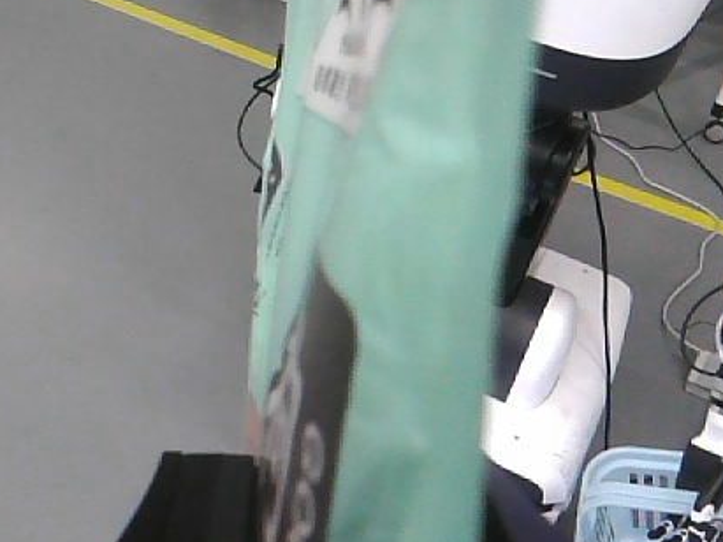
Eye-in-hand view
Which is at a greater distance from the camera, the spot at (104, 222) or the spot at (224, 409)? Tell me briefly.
The spot at (104, 222) is the farther one.

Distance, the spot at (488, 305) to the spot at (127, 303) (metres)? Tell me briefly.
I get 1.60 m.

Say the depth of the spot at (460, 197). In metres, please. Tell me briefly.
Maybe 0.07 m.

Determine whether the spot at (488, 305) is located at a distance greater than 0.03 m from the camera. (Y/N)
Y

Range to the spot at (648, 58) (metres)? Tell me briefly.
Around 0.82 m.

